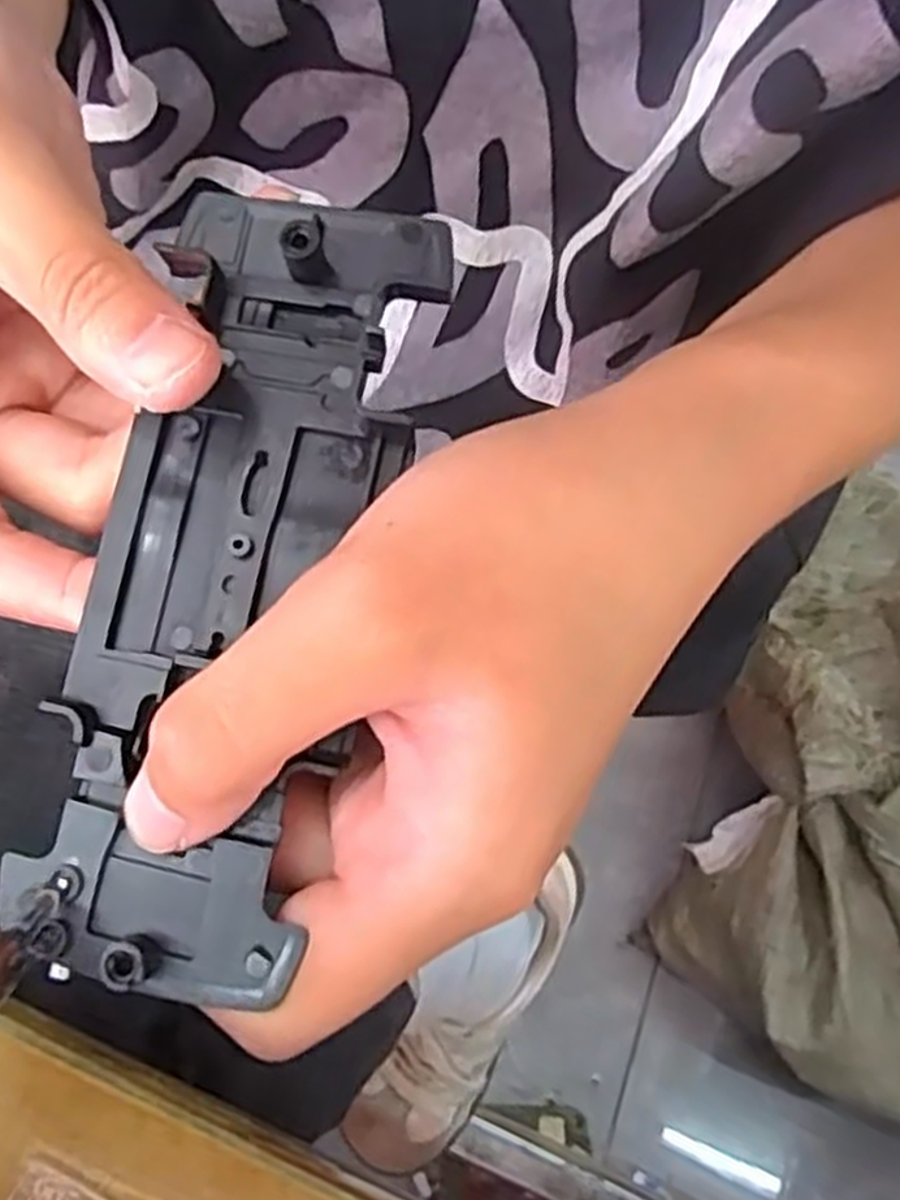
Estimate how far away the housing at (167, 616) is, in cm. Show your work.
Endpoints: (310, 206), (132, 992)
Real span ≈ 12.8 cm
Span in the image = sqrt((310 - 132)^2 + (992 - 206)^2) = 806 px
Focal length ≈ 1030 px
Depth = focal length * real span / span in the image = 1030 * 12.8 / 806 = 16.4 cm
